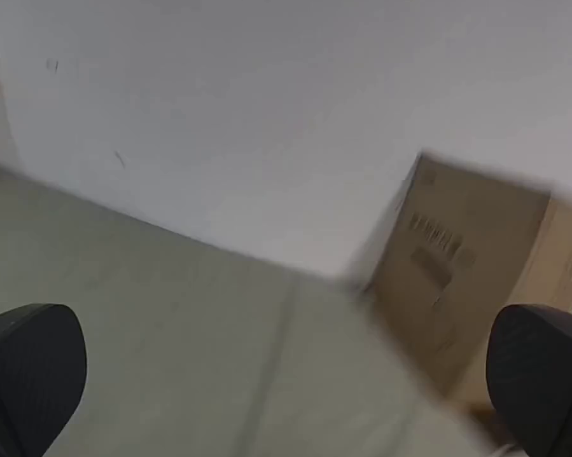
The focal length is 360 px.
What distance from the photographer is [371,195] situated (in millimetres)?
1162

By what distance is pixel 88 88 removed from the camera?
96.4 cm

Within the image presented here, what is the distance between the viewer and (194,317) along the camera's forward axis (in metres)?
0.733

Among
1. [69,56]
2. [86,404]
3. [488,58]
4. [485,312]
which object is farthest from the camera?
[488,58]

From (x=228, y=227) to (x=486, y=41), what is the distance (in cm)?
109.9

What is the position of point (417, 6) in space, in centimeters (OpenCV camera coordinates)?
(44.4, -70.3, 97.0)

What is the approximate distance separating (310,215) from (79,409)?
34.70 inches

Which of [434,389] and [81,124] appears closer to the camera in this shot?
[434,389]

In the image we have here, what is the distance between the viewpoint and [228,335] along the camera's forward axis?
28.30 inches

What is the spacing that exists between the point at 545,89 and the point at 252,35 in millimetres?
1125

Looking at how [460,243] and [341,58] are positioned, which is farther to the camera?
[341,58]

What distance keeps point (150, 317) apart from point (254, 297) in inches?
11.99

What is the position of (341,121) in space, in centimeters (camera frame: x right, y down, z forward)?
(17.6, -32.7, 107.6)

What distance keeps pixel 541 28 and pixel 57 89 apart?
5.829 feet

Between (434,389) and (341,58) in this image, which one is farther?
(341,58)

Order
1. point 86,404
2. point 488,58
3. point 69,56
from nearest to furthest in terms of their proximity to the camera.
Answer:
point 86,404, point 69,56, point 488,58

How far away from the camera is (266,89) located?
1023mm

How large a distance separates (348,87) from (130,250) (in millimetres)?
792

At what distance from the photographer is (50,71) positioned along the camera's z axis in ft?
3.050

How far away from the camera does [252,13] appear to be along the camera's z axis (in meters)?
0.943

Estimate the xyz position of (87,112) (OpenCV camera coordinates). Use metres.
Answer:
(-0.633, -0.337, 0.987)

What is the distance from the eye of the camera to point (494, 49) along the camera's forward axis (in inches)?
40.51

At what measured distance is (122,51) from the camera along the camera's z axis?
0.939 m
